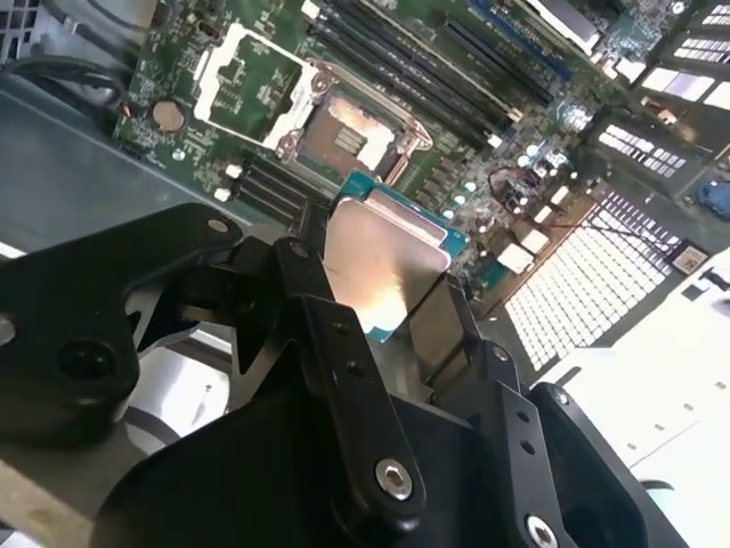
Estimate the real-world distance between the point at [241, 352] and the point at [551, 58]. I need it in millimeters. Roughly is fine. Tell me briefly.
Straight line: 292 millimeters.
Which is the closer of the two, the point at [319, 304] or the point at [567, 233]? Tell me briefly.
The point at [319, 304] is closer.
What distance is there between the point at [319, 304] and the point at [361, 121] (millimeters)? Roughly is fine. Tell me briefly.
About 249 millimeters apart.
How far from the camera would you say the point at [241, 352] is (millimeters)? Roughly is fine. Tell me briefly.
Looks like 101 millimeters.
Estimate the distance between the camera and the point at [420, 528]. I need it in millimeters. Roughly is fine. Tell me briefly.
Approximately 63 millimeters.
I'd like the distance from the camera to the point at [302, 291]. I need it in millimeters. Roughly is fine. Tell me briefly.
The depth is 95 millimeters.
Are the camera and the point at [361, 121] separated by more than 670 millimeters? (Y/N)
N
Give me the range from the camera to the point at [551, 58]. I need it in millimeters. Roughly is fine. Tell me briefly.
Maybe 294 millimeters.
